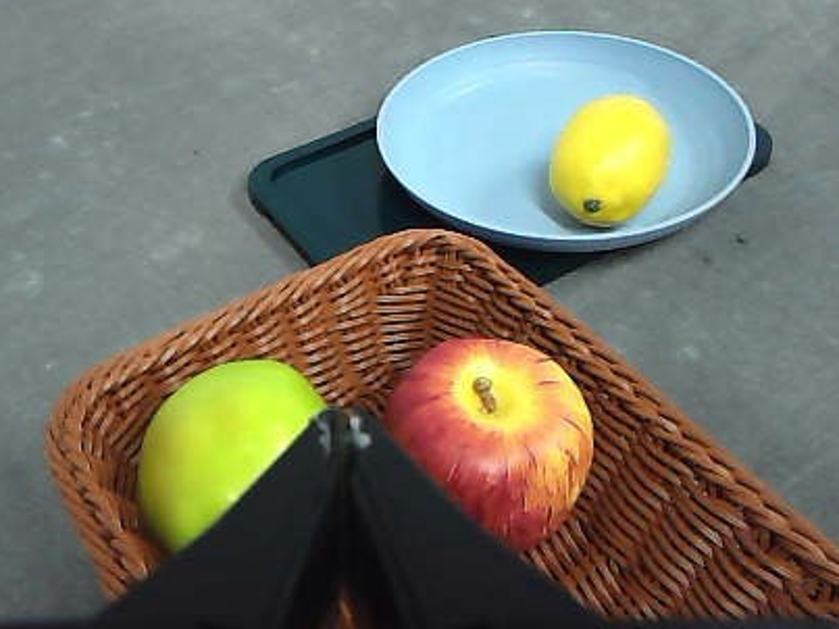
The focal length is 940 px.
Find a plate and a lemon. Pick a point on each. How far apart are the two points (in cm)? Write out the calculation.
Plate: at (473, 123), depth ≈ 57.0 cm
Lemon: at (611, 153), depth ≈ 45.3 cm
Difference across the image ≈ 5.8 cm
Depth difference = 57.0 − 45.3 = 11.7 cm
Total distance = √(difference across the image² + depth difference²) = √(5.8² + 11.7²) = 13.1 cm
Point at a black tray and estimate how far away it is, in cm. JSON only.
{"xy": [329, 194], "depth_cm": 53.3}
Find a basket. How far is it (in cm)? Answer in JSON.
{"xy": [671, 534], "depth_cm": 33.0}
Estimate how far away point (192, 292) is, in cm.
48.6
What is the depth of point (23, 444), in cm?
42.1
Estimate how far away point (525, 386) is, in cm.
32.7
